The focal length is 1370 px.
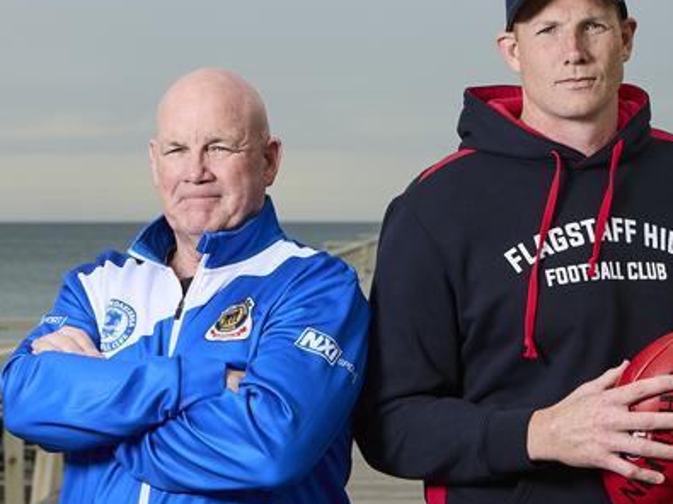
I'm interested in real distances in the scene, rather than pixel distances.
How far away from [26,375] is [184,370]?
0.93 feet

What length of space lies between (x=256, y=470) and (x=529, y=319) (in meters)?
0.48

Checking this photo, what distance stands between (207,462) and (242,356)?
20cm

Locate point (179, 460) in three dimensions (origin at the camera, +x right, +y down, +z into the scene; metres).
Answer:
(-0.24, 0.32, 2.12)

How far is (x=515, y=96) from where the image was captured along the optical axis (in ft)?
7.78

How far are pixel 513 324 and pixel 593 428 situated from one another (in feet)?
0.80

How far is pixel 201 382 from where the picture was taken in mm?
2159

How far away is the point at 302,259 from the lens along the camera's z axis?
7.52 feet

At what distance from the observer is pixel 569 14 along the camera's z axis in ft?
6.93

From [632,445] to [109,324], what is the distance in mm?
924

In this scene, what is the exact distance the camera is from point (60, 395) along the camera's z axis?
2.18 metres

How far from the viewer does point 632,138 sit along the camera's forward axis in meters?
2.20

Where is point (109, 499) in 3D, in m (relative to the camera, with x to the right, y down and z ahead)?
(-0.36, 0.40, 2.21)

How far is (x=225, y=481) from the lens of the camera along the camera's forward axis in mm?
2119

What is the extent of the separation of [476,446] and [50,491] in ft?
19.2

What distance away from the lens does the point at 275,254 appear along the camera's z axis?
2.31 meters

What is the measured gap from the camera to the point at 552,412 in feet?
6.56

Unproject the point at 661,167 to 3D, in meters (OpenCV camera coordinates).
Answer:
(0.53, -0.14, 2.22)
